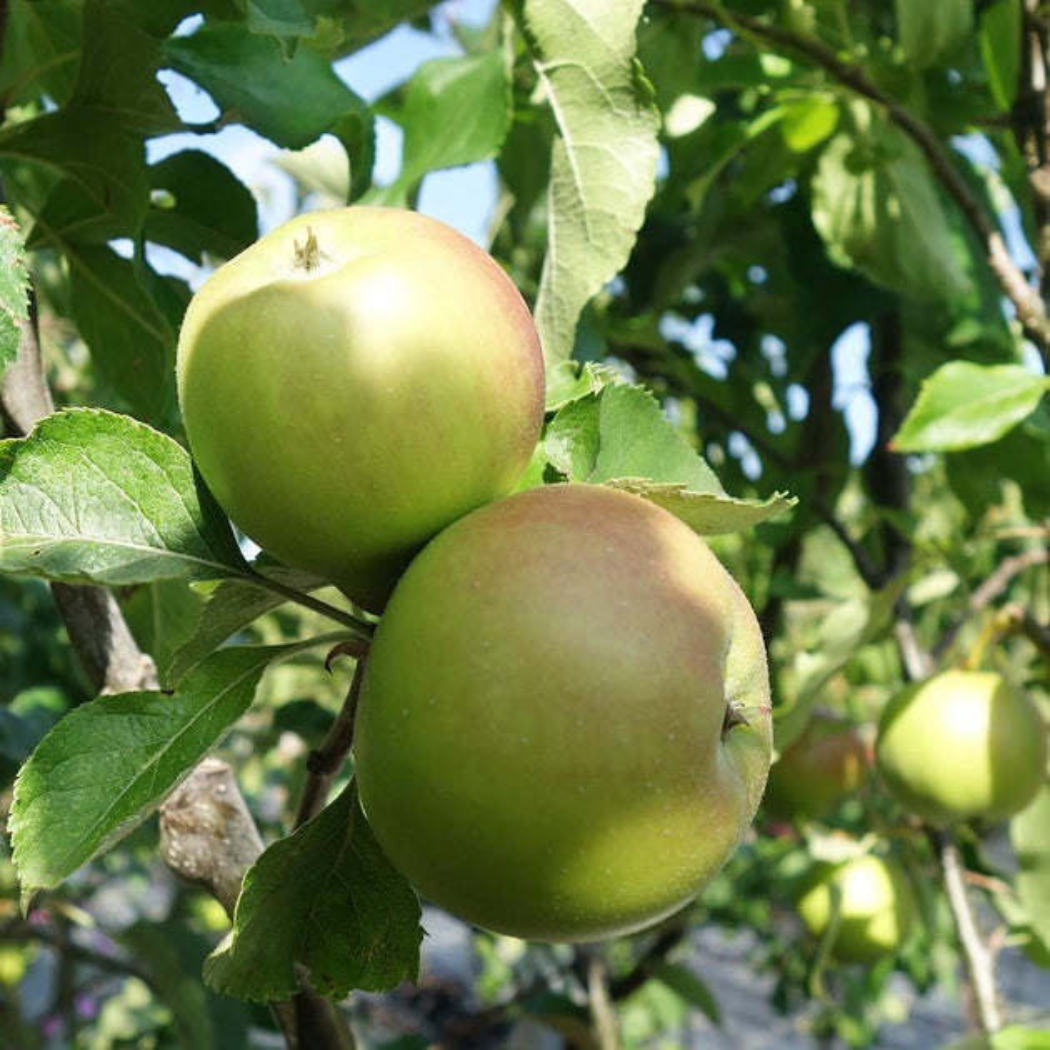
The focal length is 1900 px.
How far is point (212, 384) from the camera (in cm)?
32.4
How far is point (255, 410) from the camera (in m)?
0.320
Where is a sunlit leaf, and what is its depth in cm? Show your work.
Pixel: (120, 764)
Edge pixels: (14, 854), (284, 650)
Apparent size = √((284 − 14)² + (854 − 650)²) = 338 px
Real size ≈ 5.9 cm
Distance = focal length × real size / apparent size = 1900 × 5.9 / 338 = 33.2 cm
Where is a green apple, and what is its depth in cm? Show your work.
Pixel: (564, 715)
Edge pixels: (530, 935), (600, 489)
Apparent size = √((600 − 530)² + (935 − 489)²) = 451 px
Real size ≈ 7.4 cm
Distance = focal length × real size / apparent size = 1900 × 7.4 / 451 = 31.2 cm
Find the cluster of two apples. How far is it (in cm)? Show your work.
Pixel: (479, 582)
Edge pixels: (274, 232), (674, 907)
Apparent size = √((674 − 274)² + (907 − 232)²) = 785 px
Real size ≈ 13.2 cm
Distance = focal length × real size / apparent size = 1900 × 13.2 / 785 = 31.9 cm
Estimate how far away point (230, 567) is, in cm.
35.1
